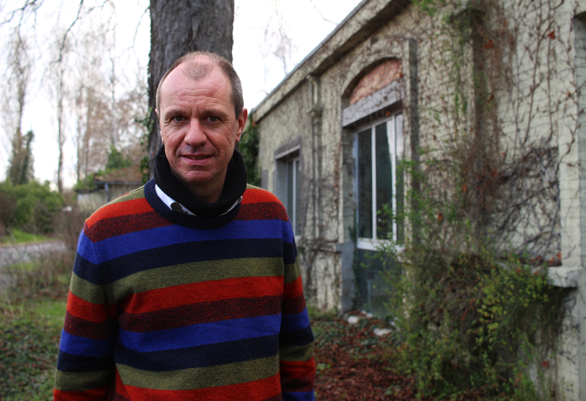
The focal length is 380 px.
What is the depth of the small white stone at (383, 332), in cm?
505.1
